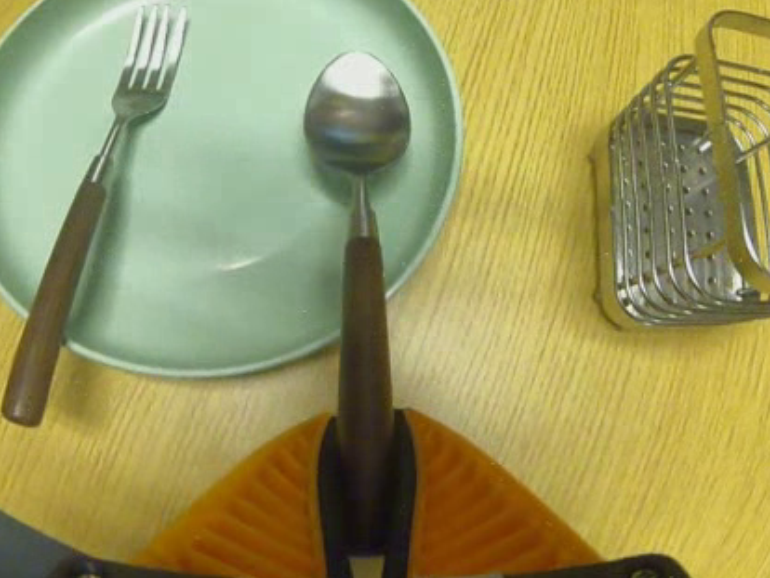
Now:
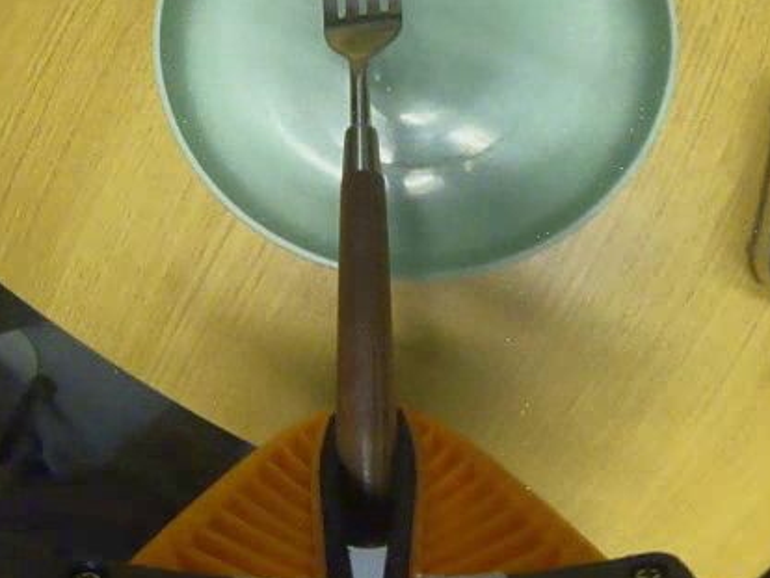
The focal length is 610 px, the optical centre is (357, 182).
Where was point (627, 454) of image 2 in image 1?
hidden
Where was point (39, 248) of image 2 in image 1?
out of view
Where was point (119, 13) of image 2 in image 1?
out of view
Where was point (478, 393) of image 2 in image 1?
hidden
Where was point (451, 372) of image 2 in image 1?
hidden
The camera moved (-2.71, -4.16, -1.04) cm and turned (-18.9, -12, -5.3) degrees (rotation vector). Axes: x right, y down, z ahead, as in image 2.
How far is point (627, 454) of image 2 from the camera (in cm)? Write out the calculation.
In image 1: hidden, so can't triangulate
Depth ≈ 22.5 cm
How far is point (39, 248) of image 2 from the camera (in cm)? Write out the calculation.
In image 1: out of view, so can't triangulate
Depth ≈ 27.5 cm
